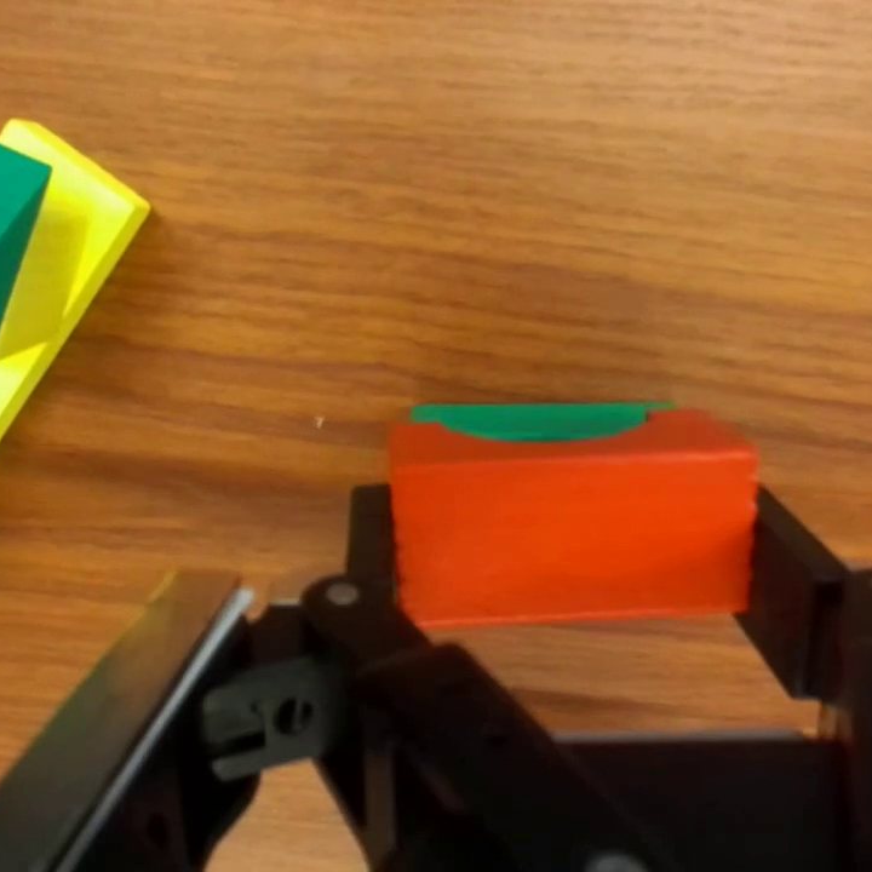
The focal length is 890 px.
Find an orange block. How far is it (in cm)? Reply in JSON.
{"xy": [595, 528], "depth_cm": 14.8}
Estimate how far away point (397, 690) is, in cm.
9.4
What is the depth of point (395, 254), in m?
0.195
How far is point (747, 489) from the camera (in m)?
0.146
